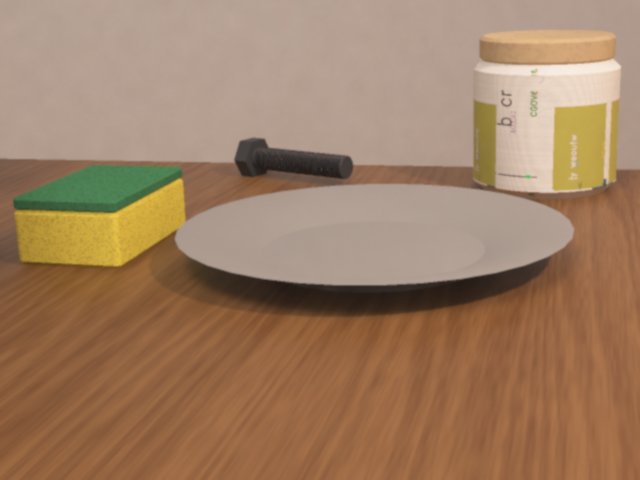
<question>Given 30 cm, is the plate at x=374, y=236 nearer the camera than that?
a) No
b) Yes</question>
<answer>a</answer>
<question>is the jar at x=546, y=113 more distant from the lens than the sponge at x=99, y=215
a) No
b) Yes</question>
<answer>b</answer>
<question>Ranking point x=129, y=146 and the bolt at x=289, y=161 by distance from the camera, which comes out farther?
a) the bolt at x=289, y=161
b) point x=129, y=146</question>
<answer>b</answer>
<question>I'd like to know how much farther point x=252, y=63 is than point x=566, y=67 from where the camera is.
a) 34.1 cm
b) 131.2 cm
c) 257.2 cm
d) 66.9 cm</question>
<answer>c</answer>
